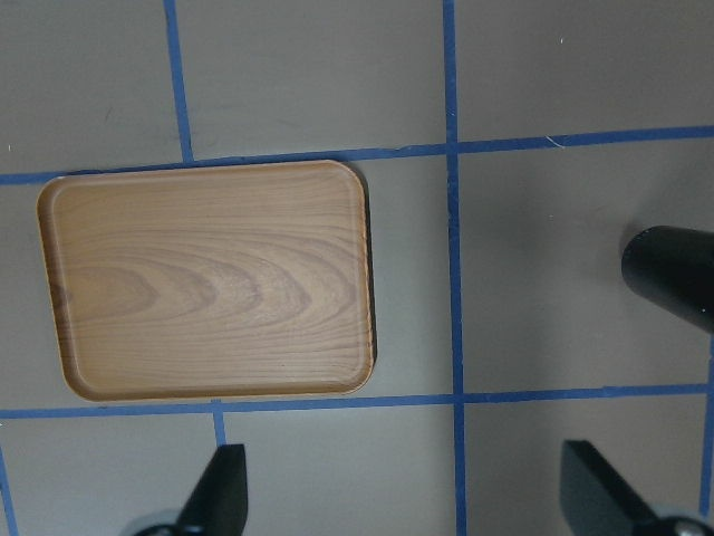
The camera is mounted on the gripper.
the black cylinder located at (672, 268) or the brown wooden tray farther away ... brown wooden tray
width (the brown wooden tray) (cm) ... 31.2
